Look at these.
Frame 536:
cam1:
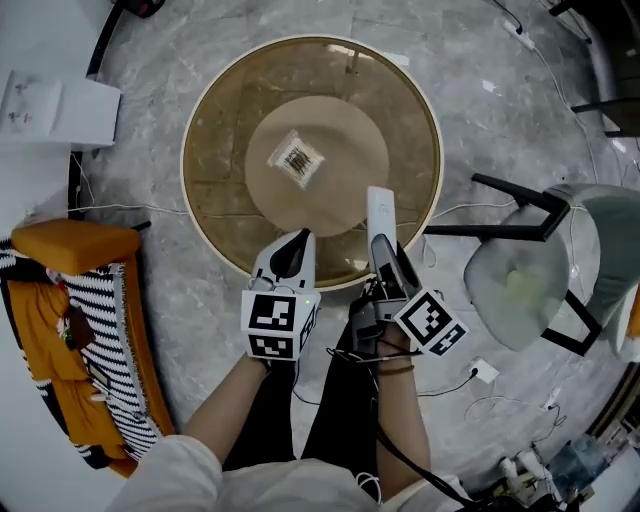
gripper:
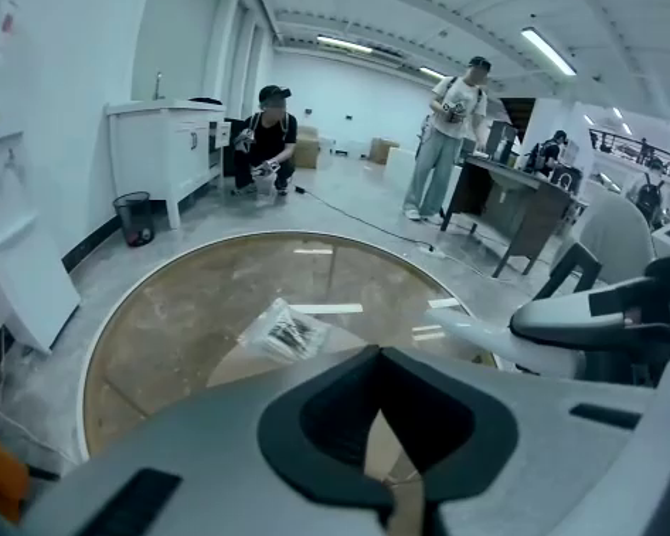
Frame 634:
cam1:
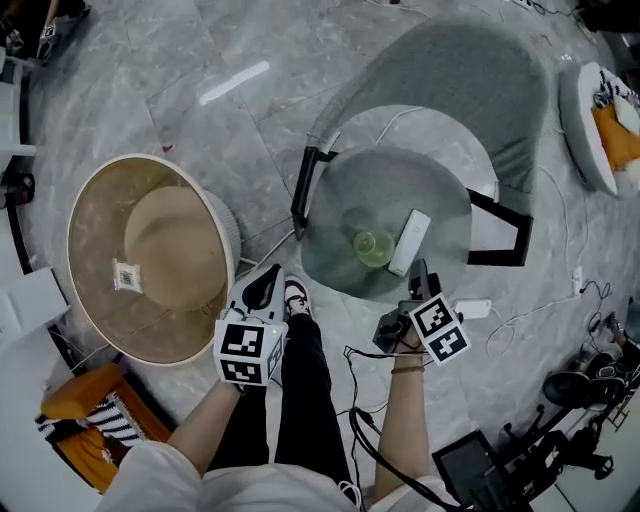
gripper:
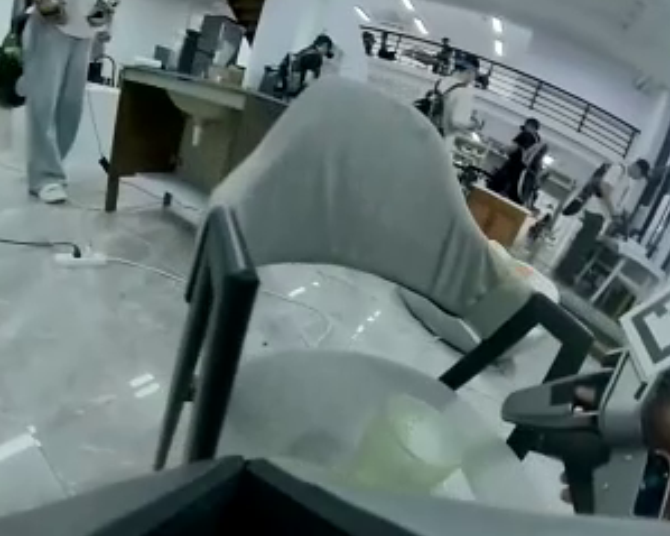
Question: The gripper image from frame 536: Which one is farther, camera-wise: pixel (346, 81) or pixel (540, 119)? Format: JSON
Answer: {"result": "pixel (346, 81)"}

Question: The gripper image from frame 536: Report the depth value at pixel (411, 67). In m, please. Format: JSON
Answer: {"result_m": 3.90}

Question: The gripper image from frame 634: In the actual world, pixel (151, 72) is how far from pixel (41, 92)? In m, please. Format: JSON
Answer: {"result_m": 0.66}

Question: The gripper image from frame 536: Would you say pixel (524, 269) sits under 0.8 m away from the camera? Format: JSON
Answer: {"result": false}

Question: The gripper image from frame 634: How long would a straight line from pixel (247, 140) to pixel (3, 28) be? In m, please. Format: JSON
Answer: {"result_m": 5.52}

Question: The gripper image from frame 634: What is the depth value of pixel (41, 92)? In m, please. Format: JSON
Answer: {"result_m": 1.19}

